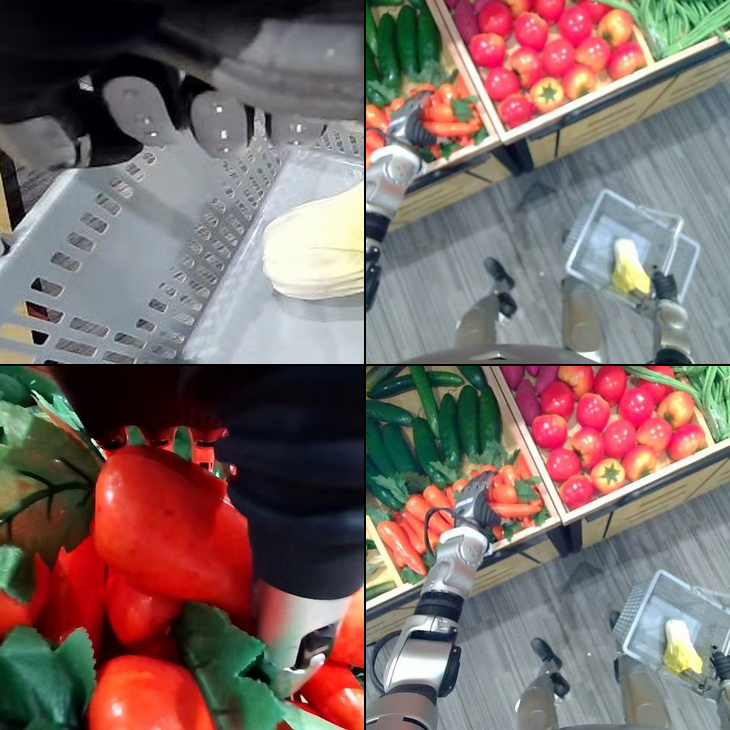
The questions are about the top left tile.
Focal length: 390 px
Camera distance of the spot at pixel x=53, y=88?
7.2 centimeters

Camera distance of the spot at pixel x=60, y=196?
21.5 centimeters

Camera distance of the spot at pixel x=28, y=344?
22.7 centimeters

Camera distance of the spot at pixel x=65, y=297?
23.7 centimeters

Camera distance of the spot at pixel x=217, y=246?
33.9 centimeters

